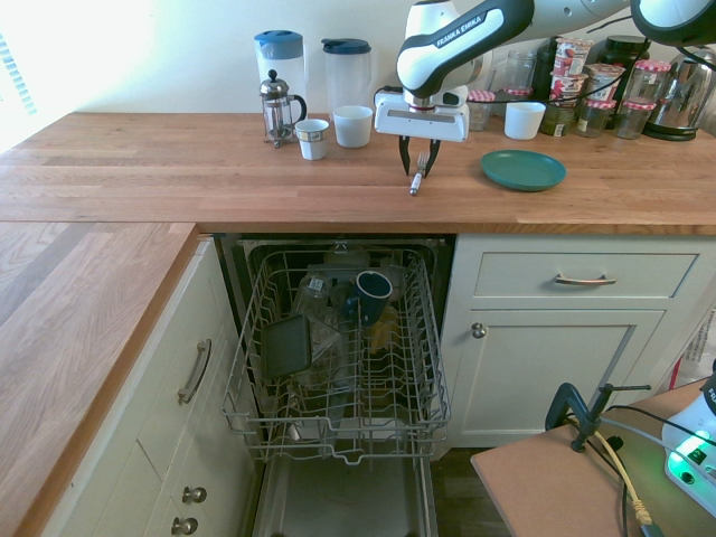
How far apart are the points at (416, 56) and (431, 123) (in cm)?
21.9
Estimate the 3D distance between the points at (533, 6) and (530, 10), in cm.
0.6
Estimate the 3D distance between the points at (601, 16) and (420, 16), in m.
0.320
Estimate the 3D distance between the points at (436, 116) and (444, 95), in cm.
5.6
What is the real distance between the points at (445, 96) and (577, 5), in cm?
32.1
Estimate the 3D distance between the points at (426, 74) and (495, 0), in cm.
14.7
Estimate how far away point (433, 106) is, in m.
0.898
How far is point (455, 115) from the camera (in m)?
0.891
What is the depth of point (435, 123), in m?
0.915
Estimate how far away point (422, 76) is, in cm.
71.9
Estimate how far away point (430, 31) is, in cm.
78.9
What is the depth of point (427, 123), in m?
0.920
